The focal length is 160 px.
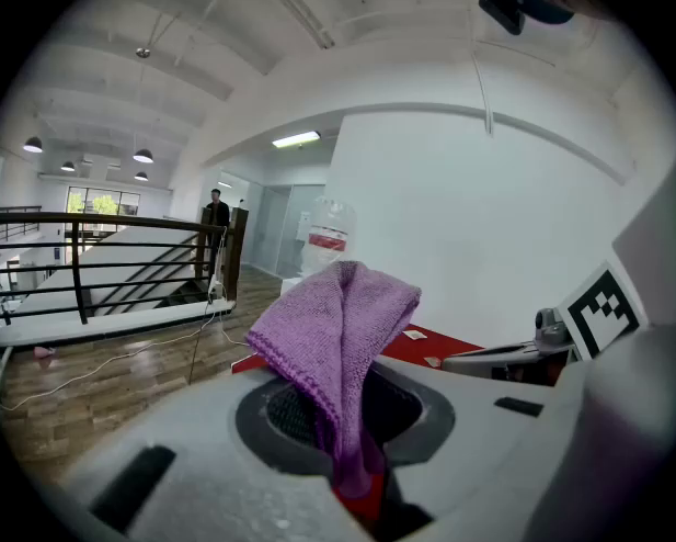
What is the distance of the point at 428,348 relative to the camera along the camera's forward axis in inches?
25.10

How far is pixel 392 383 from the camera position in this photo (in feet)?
0.221

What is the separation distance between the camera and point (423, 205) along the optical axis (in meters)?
0.849

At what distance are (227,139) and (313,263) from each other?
279.0cm

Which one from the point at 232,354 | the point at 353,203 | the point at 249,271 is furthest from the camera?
the point at 249,271

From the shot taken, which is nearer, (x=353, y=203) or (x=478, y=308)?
(x=478, y=308)

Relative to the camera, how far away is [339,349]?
0.270 ft

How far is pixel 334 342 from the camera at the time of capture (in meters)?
0.081

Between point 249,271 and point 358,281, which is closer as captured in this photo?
point 358,281

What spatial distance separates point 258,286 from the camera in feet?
10.263

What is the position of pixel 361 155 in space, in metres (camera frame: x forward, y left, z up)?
(1.022, -0.160, 0.815)

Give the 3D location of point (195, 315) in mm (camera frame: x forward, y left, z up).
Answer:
(1552, 1664, -515)

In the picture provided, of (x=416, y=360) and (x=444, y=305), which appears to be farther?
(x=444, y=305)

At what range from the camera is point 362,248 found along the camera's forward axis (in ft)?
3.359

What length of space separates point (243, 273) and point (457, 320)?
4.222m

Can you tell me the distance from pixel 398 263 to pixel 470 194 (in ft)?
1.892

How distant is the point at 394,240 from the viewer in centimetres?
93.0

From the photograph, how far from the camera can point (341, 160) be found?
1095 millimetres

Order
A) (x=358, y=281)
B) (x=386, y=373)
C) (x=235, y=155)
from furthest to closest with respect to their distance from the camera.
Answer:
(x=235, y=155), (x=358, y=281), (x=386, y=373)

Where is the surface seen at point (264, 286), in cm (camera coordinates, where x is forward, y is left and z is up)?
(321.2, 149.9, -32.3)

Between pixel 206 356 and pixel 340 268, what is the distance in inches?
67.19

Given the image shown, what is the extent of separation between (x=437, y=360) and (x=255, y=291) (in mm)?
3009

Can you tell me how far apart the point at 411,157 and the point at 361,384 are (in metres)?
1.190
